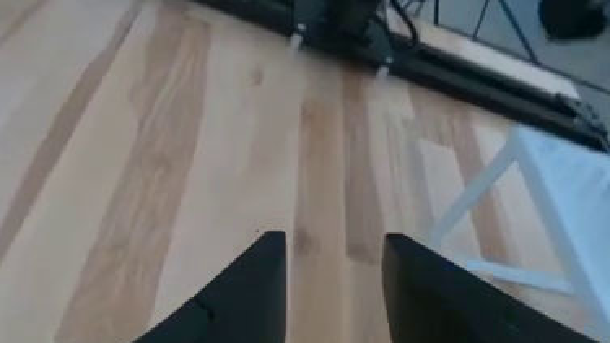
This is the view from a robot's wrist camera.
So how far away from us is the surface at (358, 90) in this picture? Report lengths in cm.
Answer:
58.2
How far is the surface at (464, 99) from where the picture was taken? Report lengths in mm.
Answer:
658
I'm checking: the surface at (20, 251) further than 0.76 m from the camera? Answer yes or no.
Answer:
no
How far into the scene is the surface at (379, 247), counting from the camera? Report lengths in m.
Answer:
0.429
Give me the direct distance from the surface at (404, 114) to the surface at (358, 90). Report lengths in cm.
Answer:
5.6
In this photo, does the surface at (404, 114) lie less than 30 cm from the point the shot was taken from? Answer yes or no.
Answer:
no
